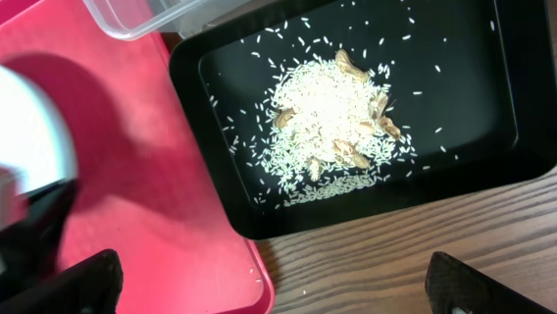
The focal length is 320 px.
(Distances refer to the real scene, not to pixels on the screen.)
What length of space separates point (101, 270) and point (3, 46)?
363 millimetres

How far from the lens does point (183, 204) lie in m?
0.339

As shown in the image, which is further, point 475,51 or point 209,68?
point 209,68

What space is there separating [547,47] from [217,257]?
342mm

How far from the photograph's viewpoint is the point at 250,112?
297mm

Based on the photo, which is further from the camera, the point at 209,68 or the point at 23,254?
the point at 209,68

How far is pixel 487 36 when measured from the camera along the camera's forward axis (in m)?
0.247

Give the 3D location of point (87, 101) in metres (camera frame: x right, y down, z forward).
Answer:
(-0.197, -0.057, 0.322)

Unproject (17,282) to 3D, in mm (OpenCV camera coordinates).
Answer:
(-182, 87, 219)

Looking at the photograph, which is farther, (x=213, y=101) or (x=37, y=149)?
(x=37, y=149)

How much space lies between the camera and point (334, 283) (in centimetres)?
34.0

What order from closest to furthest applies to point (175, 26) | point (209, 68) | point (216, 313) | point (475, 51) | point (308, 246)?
point (175, 26)
point (475, 51)
point (209, 68)
point (308, 246)
point (216, 313)

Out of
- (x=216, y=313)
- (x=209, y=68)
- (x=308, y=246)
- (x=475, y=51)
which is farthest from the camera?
(x=216, y=313)

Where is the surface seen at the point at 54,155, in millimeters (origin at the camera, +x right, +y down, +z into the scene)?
(-236, -1, 329)

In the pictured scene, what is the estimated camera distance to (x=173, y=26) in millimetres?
213

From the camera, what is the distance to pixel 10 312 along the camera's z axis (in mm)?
59

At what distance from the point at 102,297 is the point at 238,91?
23.0 cm

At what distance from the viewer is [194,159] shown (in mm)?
321

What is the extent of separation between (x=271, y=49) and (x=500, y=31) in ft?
0.595

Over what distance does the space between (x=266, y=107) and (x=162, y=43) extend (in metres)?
0.109

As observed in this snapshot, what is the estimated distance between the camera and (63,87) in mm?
322

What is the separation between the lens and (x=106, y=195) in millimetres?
352

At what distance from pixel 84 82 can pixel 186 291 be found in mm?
257
